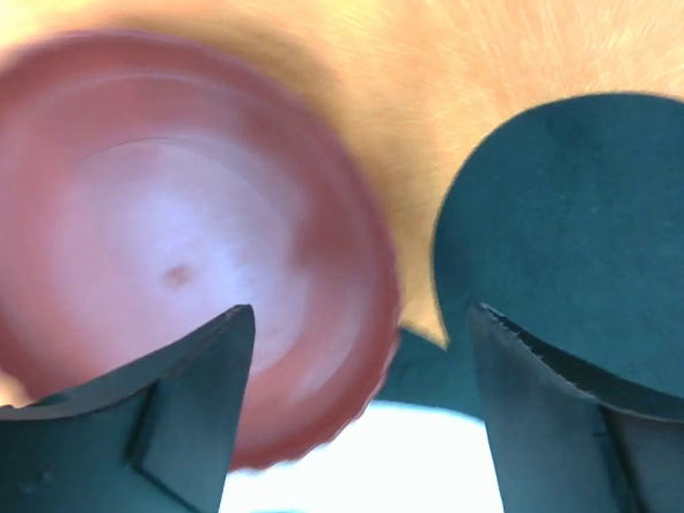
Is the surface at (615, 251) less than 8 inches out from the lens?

Yes.

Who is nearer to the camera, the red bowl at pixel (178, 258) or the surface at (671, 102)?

It's the surface at (671, 102).

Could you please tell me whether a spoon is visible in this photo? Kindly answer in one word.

No

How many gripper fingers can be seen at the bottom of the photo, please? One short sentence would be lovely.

There are two gripper fingers.

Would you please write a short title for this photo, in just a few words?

Gripper Over a Reddish Bowl

